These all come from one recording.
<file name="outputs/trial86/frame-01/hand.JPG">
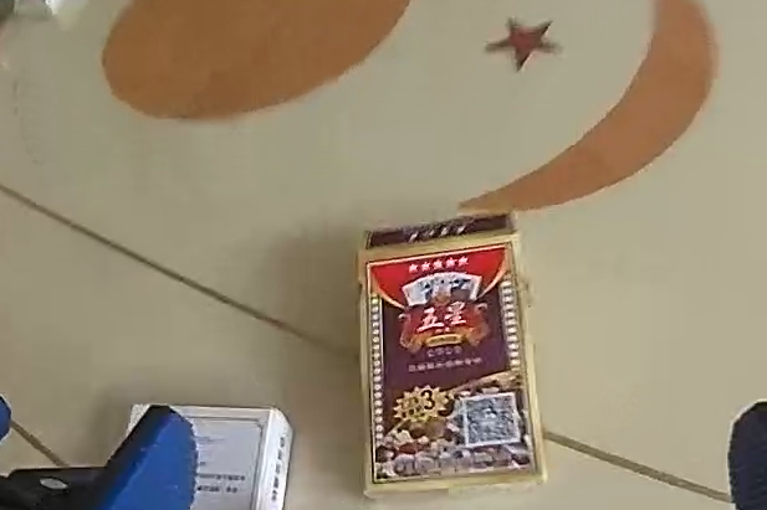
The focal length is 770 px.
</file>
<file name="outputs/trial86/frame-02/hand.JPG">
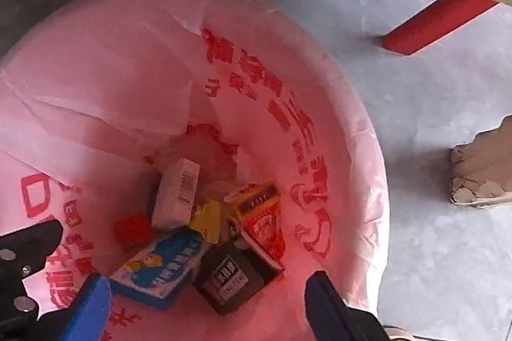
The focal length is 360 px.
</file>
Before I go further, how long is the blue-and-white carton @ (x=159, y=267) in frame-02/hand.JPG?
0.091 m.
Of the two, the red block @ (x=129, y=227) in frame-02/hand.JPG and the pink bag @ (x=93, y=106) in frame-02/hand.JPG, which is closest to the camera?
The pink bag.
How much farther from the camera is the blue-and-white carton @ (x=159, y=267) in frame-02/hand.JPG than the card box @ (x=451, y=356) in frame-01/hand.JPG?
0.073 m.
